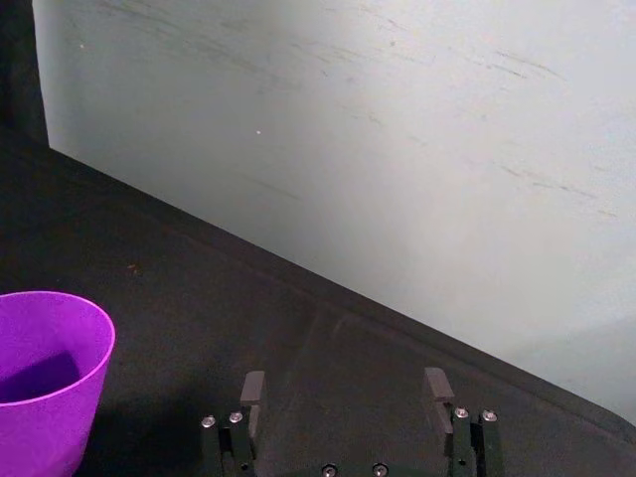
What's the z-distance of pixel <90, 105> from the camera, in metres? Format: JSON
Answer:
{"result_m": 0.811}
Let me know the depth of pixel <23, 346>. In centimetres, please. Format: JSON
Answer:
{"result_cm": 19.2}
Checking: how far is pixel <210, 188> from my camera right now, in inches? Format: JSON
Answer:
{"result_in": 31.1}
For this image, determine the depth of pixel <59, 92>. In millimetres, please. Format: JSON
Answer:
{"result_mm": 826}
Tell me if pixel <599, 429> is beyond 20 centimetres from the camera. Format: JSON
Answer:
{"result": true}
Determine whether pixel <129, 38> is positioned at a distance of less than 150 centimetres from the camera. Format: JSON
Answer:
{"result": true}
